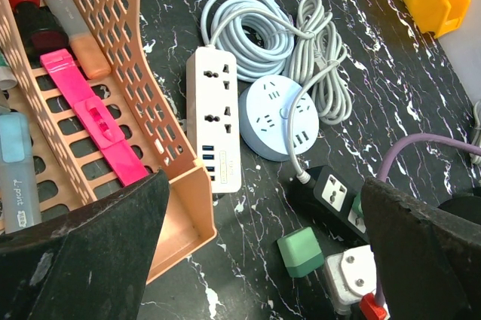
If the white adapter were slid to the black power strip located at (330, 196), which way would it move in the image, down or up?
up
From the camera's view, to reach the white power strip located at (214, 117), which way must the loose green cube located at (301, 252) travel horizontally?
left
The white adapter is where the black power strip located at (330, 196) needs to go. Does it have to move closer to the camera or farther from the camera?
closer
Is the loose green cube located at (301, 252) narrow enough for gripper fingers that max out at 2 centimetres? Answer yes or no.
no
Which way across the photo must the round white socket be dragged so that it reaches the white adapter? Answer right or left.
right
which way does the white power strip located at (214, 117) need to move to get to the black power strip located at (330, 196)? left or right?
right
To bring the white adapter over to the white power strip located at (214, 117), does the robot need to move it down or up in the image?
up
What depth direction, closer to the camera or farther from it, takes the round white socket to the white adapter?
closer
